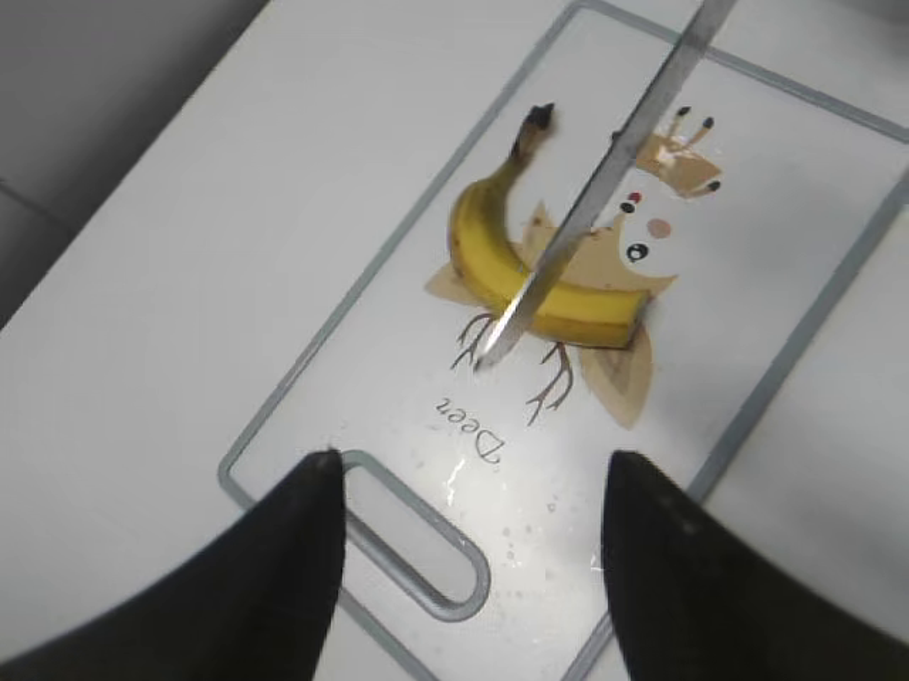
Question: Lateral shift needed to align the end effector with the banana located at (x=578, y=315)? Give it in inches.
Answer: 2.2 to the right

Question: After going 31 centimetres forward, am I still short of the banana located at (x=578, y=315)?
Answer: no

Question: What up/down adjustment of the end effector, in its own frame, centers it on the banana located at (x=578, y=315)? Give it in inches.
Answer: 1.9 down

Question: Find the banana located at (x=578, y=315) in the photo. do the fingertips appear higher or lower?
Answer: lower

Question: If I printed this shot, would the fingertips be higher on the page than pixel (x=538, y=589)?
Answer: yes

